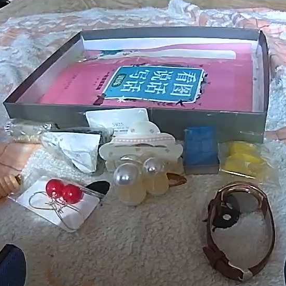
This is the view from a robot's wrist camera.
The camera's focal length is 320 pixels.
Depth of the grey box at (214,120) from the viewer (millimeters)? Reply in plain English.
The distance from the camera to the grey box at (214,120) is 299 mm.
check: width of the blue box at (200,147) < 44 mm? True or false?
True
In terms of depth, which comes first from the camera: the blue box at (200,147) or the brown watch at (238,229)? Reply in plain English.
Of the blue box at (200,147) and the brown watch at (238,229), the one in front from the camera's view is the brown watch.
